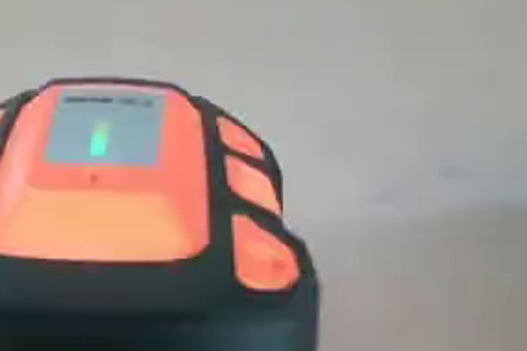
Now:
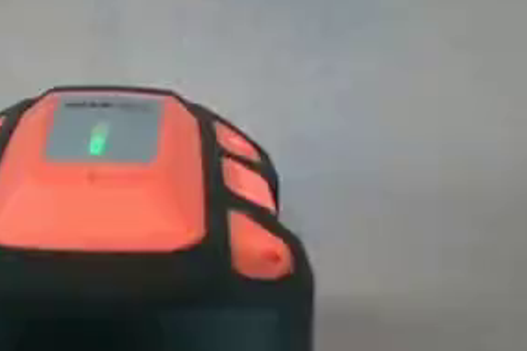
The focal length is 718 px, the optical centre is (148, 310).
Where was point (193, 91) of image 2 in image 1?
hidden
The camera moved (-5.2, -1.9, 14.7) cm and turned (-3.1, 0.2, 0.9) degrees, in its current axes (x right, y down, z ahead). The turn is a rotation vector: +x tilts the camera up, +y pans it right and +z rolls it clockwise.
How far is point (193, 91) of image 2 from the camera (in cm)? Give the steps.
Same point in image 1: hidden, so can't triangulate
Estimated depth ≈ 21.0 cm
